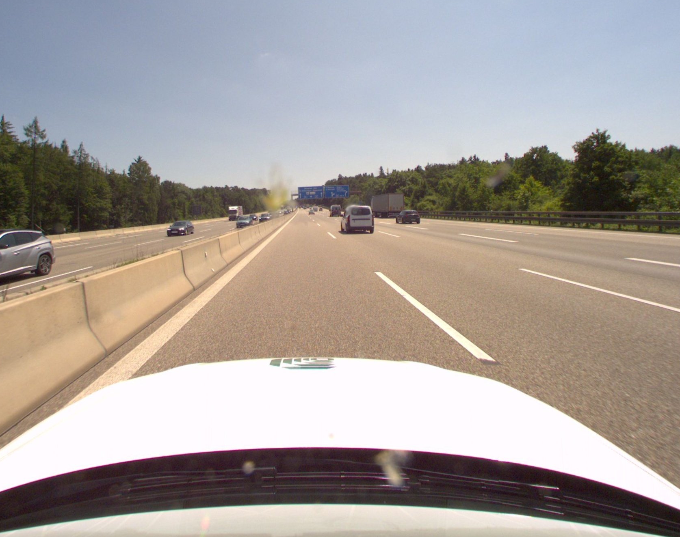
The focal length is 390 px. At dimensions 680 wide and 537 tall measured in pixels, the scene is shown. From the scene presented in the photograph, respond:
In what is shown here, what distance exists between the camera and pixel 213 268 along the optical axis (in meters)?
9.48

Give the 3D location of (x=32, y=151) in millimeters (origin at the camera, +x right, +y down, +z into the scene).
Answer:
(-58791, -21556, 66666)

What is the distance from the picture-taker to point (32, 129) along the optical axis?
6652 centimetres

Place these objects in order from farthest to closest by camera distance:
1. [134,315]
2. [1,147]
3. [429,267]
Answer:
[1,147], [429,267], [134,315]

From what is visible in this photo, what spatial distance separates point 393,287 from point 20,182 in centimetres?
7603

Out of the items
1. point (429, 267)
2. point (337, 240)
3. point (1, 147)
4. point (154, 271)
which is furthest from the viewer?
point (1, 147)

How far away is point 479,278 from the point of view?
896 cm

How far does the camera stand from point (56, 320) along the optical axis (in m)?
3.54

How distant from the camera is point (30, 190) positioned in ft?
235

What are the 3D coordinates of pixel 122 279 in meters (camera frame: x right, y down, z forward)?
(-2.87, 0.16, 4.96)

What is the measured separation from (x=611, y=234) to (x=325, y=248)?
1509 cm

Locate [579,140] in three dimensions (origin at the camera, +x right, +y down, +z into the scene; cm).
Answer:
(2006, -1090, 3476)

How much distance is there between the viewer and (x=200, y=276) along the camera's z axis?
8283 millimetres

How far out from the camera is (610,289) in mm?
7773

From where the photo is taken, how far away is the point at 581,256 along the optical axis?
1269 cm

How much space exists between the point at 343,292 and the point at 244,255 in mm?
7090

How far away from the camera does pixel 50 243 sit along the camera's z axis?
42.9ft

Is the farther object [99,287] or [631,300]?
[631,300]

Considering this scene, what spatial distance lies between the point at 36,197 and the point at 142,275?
85994 millimetres

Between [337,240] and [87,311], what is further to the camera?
[337,240]

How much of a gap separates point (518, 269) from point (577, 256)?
12.3 ft

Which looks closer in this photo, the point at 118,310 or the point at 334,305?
the point at 118,310

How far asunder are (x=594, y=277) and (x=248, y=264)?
27.0ft
